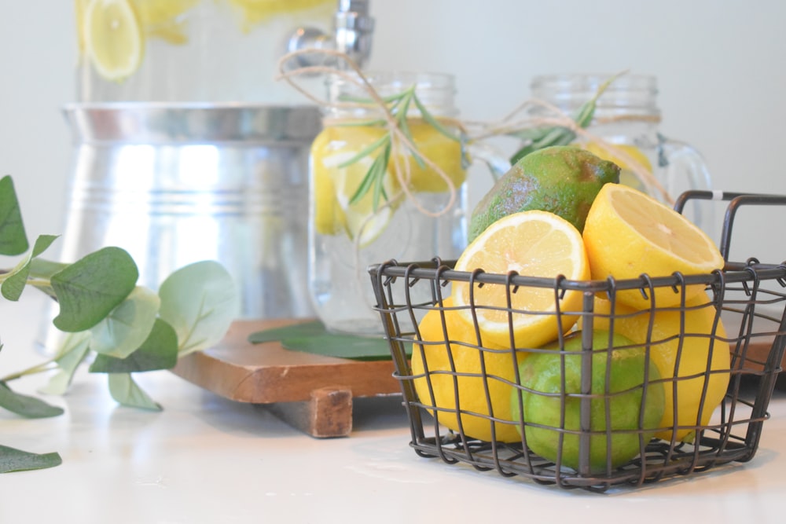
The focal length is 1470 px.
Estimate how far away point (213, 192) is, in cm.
83.5
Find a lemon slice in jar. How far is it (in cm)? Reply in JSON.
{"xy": [362, 207], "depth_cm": 74.8}
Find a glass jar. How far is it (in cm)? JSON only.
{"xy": [388, 207], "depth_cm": 73.8}
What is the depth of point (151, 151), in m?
0.831
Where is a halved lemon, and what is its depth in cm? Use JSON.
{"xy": [527, 259], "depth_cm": 56.0}
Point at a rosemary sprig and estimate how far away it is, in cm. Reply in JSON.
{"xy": [386, 143], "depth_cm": 71.9}
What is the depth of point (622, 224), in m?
0.548
